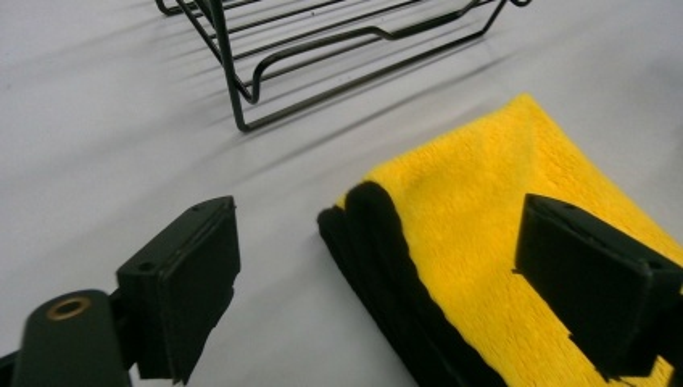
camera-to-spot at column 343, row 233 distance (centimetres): 16
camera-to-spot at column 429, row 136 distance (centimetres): 21
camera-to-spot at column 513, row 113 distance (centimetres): 19
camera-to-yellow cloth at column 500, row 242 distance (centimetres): 16
